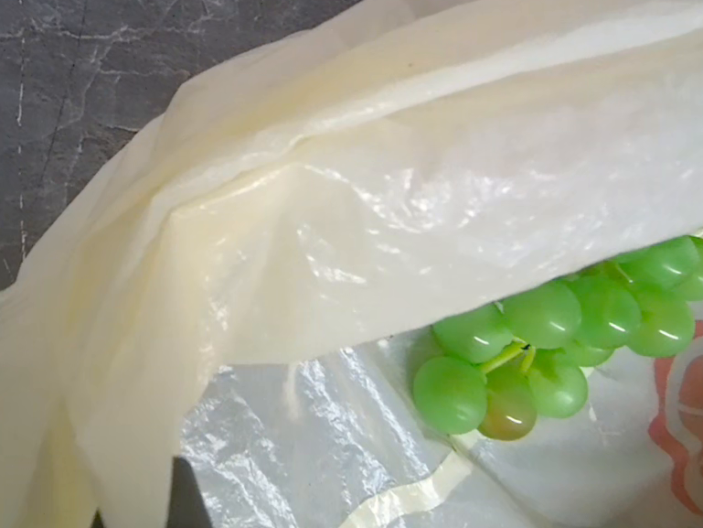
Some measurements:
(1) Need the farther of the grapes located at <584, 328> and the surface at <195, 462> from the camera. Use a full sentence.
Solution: Comparing the surface at <195, 462> and the grapes located at <584, 328>, the more distant object is the grapes located at <584, 328>.
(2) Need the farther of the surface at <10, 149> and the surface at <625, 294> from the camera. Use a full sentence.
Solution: Comparing the surface at <625, 294> and the surface at <10, 149>, the more distant object is the surface at <625, 294>.
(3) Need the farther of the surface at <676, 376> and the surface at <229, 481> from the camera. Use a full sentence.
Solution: Comparing the surface at <229, 481> and the surface at <676, 376>, the more distant object is the surface at <676, 376>.
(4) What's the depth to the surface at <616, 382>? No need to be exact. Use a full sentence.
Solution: The distance from the camera to the surface at <616, 382> is 0.26 m.
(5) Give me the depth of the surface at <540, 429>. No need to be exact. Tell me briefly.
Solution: The surface at <540, 429> sits 0.23 m from the camera.
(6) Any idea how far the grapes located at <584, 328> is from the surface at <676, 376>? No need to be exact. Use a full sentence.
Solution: The actual distance between the grapes located at <584, 328> and the surface at <676, 376> is close to 0.08 m.
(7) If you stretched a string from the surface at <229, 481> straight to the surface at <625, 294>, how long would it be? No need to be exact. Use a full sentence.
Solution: In the real scene, the surface at <229, 481> and the surface at <625, 294> are separated by 0.13 m, point to point.
